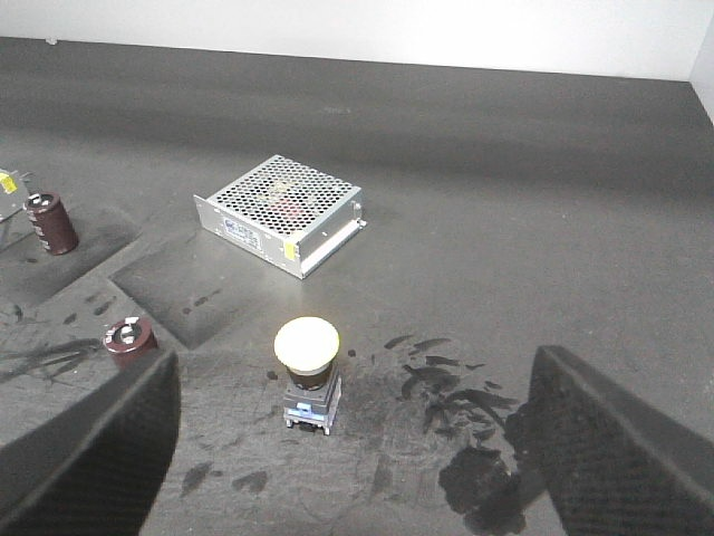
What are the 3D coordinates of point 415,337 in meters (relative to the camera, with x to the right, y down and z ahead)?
(0.047, 0.068, 0.430)

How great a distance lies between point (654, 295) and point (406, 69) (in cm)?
49.6

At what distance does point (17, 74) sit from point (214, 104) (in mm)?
333

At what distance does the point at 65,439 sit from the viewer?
81 millimetres

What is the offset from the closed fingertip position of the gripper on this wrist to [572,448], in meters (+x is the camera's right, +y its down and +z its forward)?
(0.040, 0.006, -0.018)

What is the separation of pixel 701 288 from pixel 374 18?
56.2cm

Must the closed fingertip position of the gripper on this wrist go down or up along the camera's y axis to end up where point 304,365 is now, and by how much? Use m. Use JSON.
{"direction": "down", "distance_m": 0.037}

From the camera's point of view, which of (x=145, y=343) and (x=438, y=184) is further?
(x=438, y=184)

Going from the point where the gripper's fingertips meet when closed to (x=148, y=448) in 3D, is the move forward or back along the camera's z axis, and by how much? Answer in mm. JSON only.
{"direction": "back", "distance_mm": 17}

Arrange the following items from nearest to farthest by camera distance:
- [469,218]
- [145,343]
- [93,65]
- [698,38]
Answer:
[145,343] → [469,218] → [698,38] → [93,65]

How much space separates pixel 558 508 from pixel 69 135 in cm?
72.1

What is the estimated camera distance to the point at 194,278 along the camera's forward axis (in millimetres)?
486

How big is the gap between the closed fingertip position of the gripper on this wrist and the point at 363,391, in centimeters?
28.3

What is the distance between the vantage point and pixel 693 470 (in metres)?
0.073

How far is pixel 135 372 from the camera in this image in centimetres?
10.3

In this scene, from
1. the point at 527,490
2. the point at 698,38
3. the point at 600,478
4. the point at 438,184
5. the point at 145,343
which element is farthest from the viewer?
the point at 698,38

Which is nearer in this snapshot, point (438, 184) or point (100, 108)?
point (438, 184)

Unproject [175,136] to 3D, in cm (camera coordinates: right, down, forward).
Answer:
(-21.8, -13.9, 67.7)

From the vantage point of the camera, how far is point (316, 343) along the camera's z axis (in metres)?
0.333

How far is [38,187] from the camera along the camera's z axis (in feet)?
1.965

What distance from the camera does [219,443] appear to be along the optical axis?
0.366 m

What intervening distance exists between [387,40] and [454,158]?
0.939 feet

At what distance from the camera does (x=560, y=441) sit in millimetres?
106

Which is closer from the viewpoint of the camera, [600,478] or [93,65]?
[600,478]

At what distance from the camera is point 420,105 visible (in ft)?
2.385

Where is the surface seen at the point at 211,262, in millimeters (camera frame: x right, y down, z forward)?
(-130, 11, 500)

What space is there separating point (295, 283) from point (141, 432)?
37.9 cm
